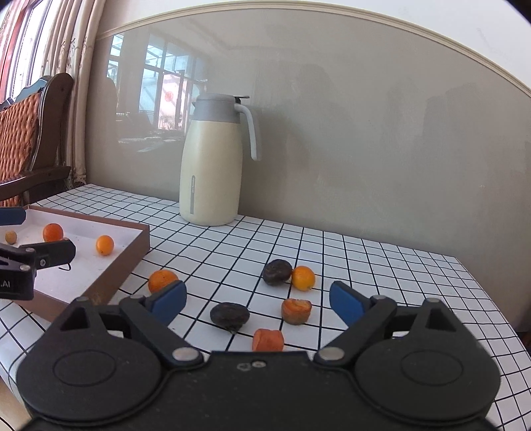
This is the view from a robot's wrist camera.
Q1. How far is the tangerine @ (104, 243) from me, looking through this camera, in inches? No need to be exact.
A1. 13 inches.

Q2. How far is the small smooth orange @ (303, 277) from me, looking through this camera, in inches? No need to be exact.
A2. 13 inches.

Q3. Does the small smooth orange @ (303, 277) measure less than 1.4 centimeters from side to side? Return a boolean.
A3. False

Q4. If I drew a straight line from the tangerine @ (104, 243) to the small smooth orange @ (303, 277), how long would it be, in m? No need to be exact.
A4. 0.31 meters.

